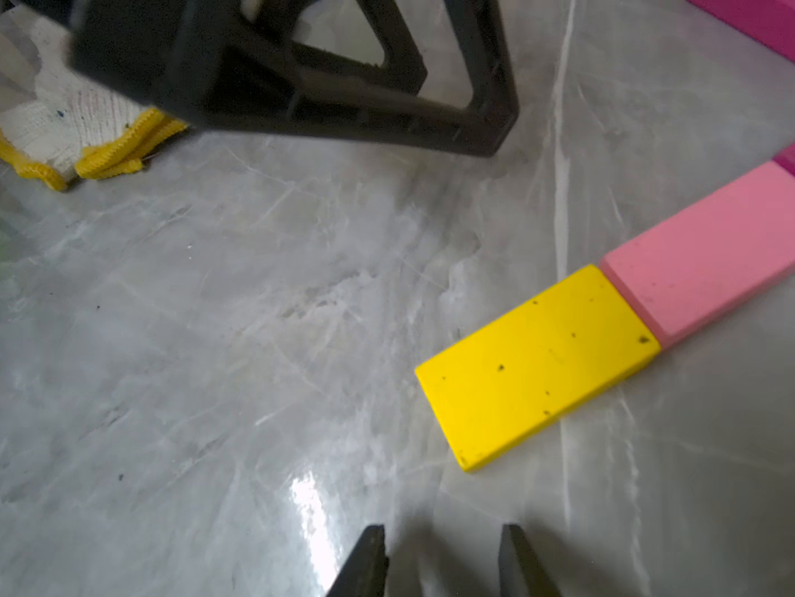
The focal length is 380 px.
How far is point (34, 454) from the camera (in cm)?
13.3
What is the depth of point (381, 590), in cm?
9.0
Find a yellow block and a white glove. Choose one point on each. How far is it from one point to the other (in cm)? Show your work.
Yellow block: at (536, 364), depth ≈ 10.1 cm
White glove: at (66, 133), depth ≈ 18.5 cm
Offset across the image ≈ 23.4 cm
Depth offset = 18.5 − 10.1 = 8.4 cm
Straight-line distance = √(offset across the image² + depth offset²) = √(23.4² + 8.4²) = 24.9 cm
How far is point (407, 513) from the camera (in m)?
0.106
